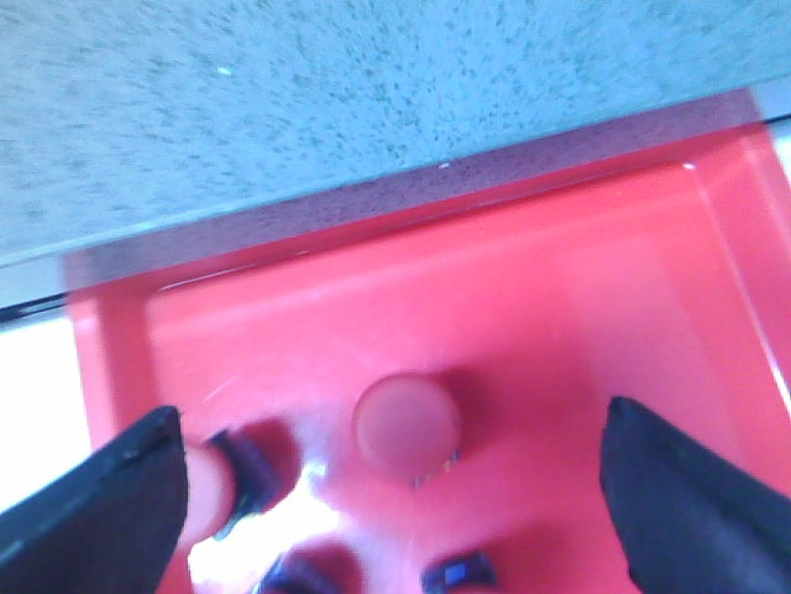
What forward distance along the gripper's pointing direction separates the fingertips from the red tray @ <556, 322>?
About 6.8 inches.
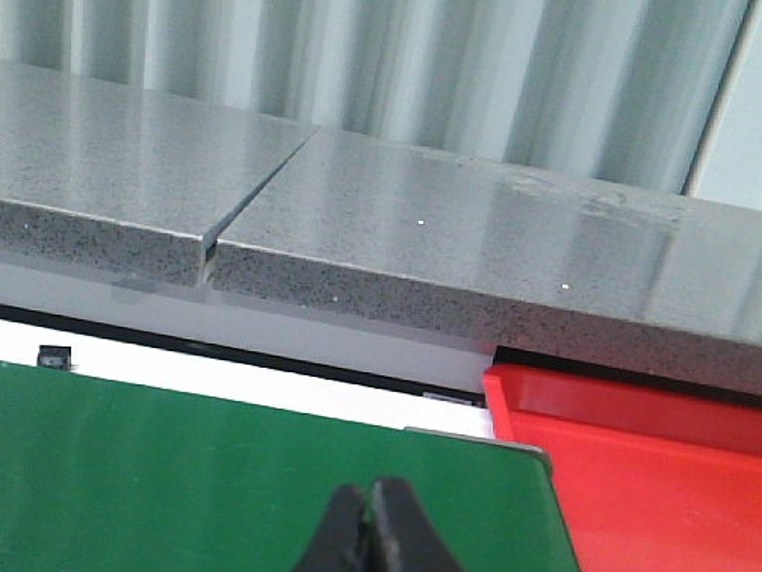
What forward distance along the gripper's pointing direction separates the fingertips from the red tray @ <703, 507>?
About 12.9 inches.
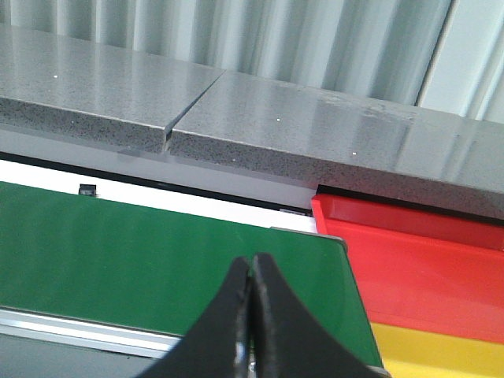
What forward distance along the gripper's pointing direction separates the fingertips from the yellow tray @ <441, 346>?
About 6.9 inches.
